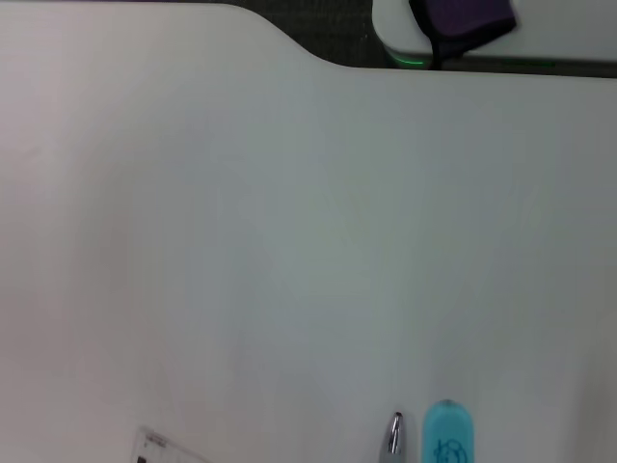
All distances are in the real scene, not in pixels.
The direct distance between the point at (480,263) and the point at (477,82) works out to 7.5 cm.
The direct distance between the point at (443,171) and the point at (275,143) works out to 7.6 cm.
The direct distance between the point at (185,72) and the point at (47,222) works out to 10.8 cm.
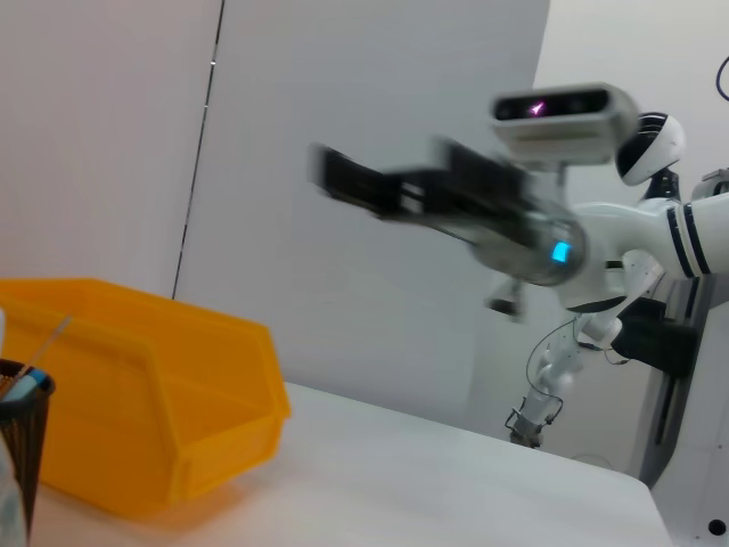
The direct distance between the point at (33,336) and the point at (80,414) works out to 5.9 cm.
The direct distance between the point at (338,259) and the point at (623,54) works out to 197.0 cm.
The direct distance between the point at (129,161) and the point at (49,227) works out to 13.8 cm.
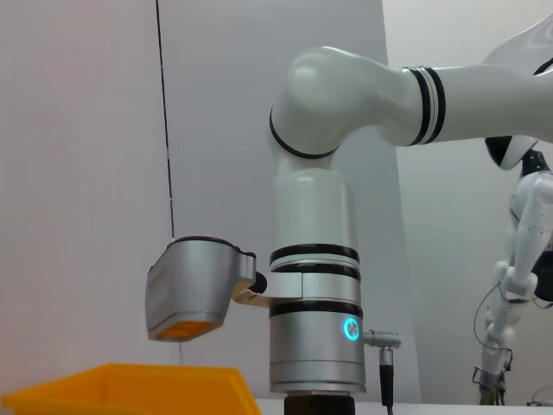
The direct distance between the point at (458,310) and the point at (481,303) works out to 12.7 cm.
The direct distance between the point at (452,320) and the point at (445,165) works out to 73.3 cm.
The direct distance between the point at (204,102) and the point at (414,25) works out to 177.9 cm.
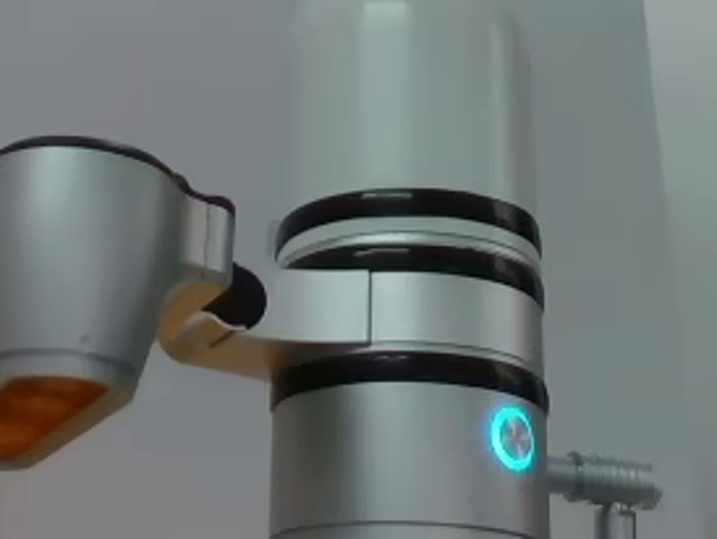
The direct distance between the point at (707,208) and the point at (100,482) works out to 181.3 cm.
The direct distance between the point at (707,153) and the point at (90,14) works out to 180.3 cm.
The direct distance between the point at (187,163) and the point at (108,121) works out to 5.4 cm.
